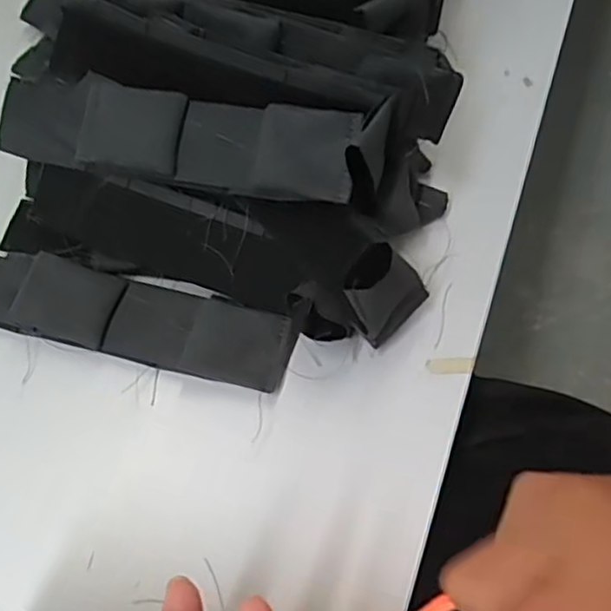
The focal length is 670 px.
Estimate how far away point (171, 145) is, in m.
0.346
